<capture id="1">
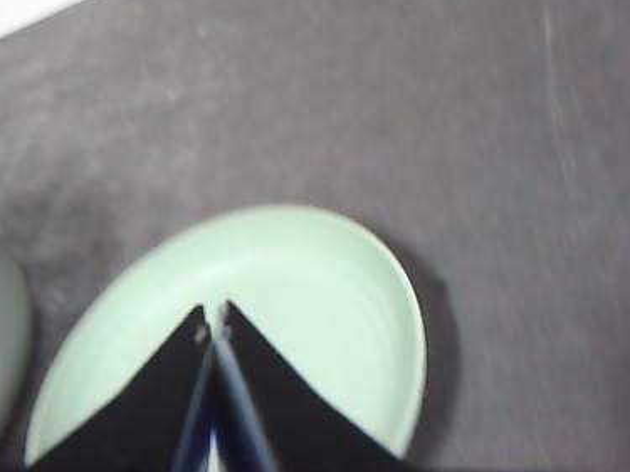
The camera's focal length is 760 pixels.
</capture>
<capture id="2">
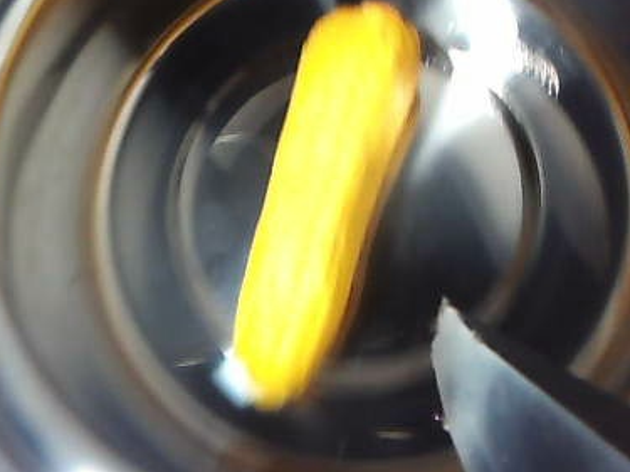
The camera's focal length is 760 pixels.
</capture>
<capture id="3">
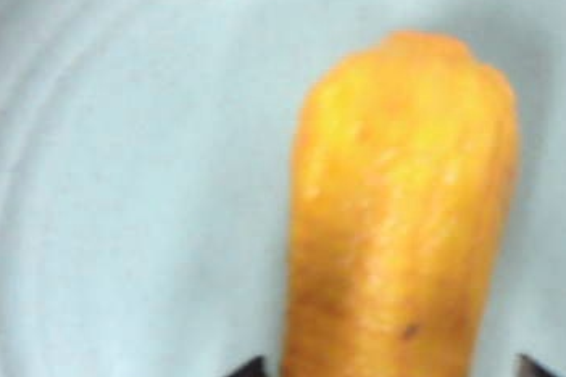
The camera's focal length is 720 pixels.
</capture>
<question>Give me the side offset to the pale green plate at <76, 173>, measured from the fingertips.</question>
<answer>Left: 67 millimeters</answer>
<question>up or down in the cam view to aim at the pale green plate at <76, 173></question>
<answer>Up</answer>
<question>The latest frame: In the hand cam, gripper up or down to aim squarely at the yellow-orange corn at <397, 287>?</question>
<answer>Up</answer>
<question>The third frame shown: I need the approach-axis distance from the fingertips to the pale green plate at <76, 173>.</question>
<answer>About 34 millimeters</answer>
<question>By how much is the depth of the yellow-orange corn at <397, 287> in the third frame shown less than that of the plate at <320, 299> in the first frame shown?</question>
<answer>256 millimeters</answer>
